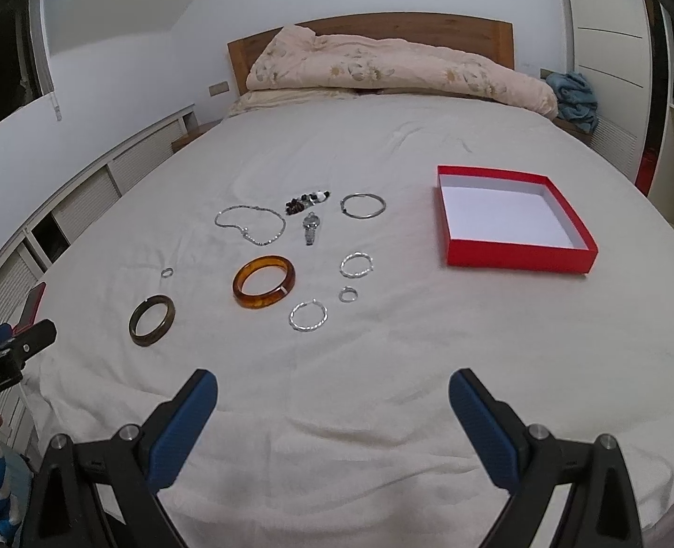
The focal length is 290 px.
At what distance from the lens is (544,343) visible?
219 mm

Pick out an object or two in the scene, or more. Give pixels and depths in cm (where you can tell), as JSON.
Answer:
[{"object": "blue cloth", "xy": [572, 96]}, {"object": "rumpled floral duvet", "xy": [398, 73], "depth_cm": 111.2}, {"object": "dark brown bangle", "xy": [152, 320]}, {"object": "amber bangle", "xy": [264, 288]}, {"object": "small watch", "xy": [310, 229], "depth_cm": 40.2}, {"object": "thin silver bracelet", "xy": [363, 205]}]

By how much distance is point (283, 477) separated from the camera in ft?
0.568

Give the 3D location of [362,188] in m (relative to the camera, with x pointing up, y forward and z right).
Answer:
(0.144, 0.472, 0.043)

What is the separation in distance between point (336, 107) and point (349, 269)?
1.036m

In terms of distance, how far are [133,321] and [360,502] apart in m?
0.341

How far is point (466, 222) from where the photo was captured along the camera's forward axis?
0.366 metres

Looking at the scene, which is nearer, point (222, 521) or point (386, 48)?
point (222, 521)

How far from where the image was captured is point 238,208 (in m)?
0.489

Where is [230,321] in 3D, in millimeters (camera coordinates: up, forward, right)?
(-51, 297, -117)

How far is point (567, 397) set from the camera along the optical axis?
175mm

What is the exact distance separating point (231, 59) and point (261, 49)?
23.0 cm

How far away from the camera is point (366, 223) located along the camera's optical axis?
395 mm

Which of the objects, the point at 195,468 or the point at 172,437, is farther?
the point at 195,468

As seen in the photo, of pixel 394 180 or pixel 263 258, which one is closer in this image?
pixel 263 258

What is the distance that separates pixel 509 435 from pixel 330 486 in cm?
15.9

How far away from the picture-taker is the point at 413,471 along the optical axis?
0.165 m

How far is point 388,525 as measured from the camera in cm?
13.7
